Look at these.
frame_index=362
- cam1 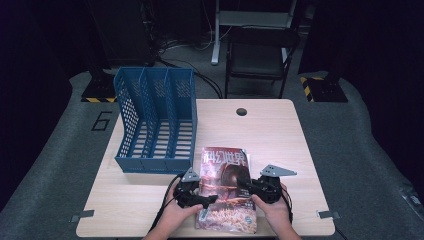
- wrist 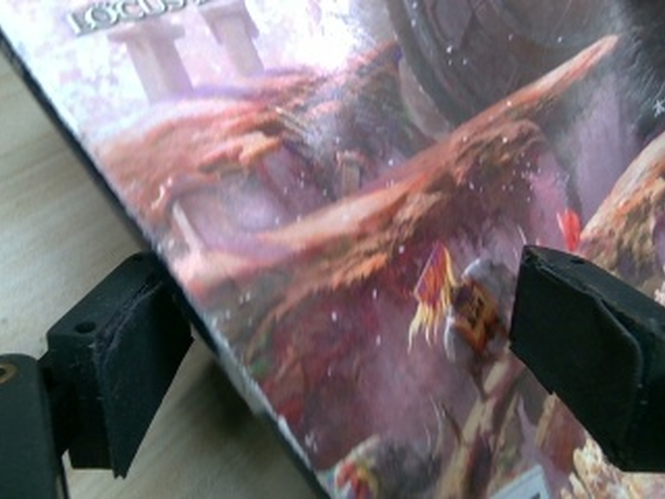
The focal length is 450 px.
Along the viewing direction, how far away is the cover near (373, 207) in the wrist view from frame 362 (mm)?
92 mm
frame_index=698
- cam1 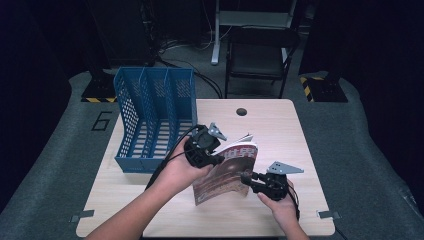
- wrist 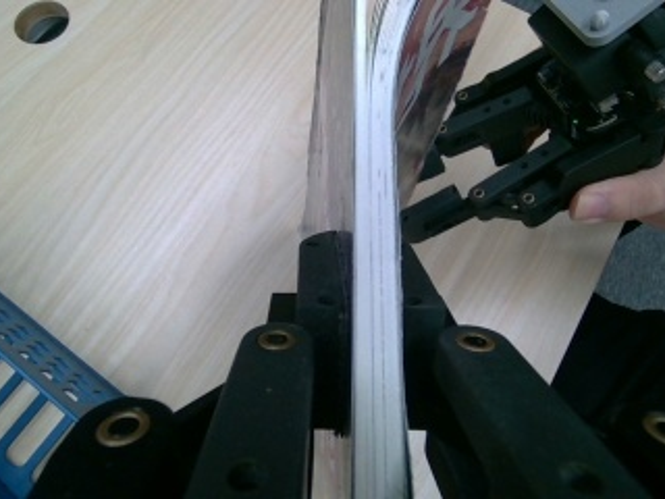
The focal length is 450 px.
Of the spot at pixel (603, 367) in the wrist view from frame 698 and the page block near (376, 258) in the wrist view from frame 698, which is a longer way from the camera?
the spot at pixel (603, 367) in the wrist view from frame 698
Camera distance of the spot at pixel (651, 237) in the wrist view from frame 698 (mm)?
1059 mm
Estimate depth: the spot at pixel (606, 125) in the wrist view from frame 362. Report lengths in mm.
124 mm
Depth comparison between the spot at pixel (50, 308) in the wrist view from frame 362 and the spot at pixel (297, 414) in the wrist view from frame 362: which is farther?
the spot at pixel (50, 308) in the wrist view from frame 362
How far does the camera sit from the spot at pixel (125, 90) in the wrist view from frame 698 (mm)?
376 mm
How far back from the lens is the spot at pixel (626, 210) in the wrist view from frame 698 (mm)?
208 mm
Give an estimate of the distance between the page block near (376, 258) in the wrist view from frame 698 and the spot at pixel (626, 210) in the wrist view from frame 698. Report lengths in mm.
184 mm
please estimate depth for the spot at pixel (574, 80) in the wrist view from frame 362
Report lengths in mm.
111 mm
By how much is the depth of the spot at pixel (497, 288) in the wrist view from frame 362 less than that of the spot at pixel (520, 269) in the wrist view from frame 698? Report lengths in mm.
238 mm
